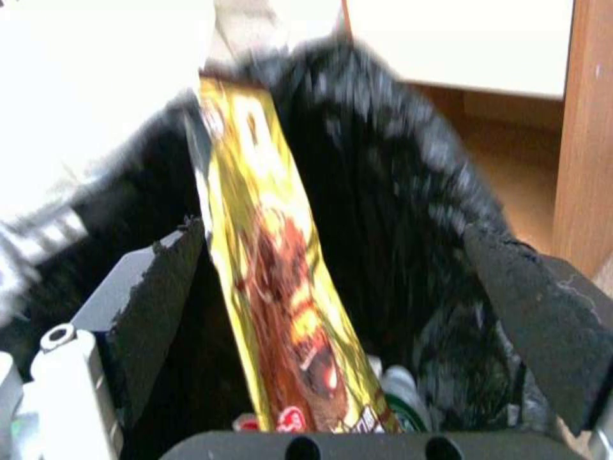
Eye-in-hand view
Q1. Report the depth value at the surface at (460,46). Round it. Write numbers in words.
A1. Forty-three centimetres

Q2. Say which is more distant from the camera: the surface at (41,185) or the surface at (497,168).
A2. The surface at (497,168)

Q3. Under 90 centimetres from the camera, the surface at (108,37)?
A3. Yes

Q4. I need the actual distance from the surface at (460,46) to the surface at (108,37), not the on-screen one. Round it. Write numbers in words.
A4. Fifty-one centimetres

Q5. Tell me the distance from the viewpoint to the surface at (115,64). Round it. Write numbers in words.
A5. Forty-six centimetres

